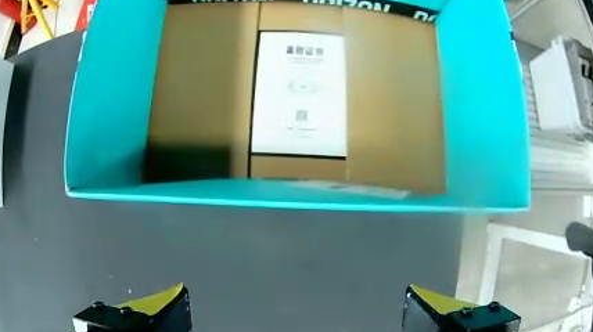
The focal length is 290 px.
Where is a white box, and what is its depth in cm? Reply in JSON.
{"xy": [299, 116], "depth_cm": 34.6}
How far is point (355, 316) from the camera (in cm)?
35.5
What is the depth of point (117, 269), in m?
0.347
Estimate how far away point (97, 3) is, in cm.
18.6
